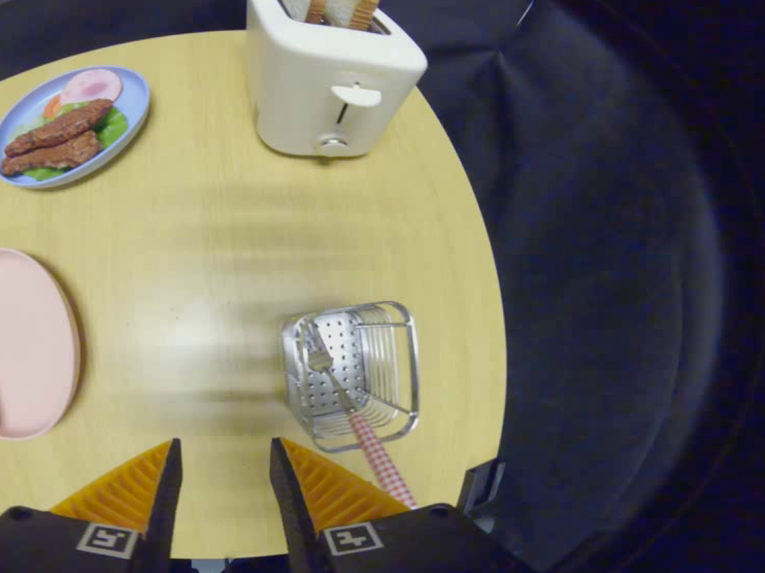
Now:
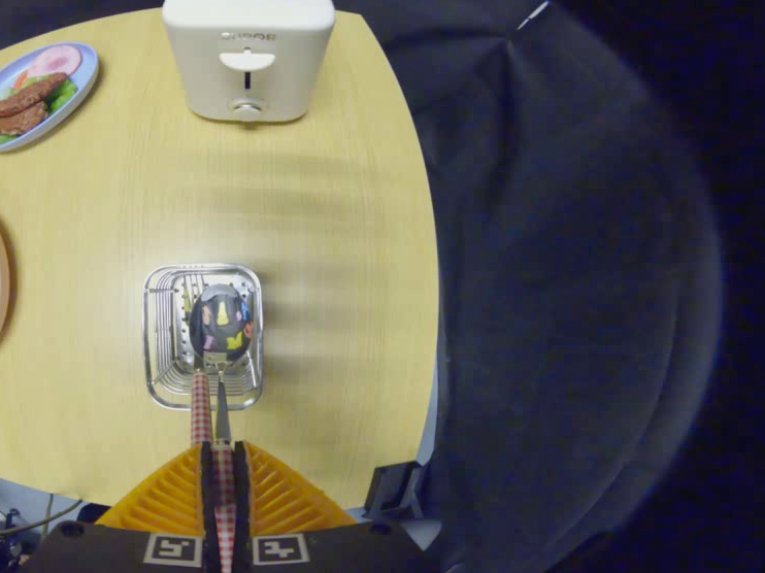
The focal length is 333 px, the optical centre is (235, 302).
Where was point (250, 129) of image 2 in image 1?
[324, 164]
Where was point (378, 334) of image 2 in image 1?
[462, 352]
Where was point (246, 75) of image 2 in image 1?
[342, 110]
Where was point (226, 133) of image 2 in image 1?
[301, 168]
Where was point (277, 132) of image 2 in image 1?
[349, 166]
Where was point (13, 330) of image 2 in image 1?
[88, 390]
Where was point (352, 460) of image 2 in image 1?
[448, 465]
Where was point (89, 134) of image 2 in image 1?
[151, 168]
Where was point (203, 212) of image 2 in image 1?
[298, 252]
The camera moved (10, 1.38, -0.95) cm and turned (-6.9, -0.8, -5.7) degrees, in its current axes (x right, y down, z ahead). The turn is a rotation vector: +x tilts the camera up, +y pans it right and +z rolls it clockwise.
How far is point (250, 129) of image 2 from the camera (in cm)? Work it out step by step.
In image 1: (324, 164)
Lens distortion: too large to triangulate
Depth by eye ~ 30.2 cm
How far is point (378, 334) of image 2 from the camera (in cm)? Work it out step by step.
In image 1: (462, 352)
Lens distortion: too large to triangulate
Depth by eye ~ 30.0 cm
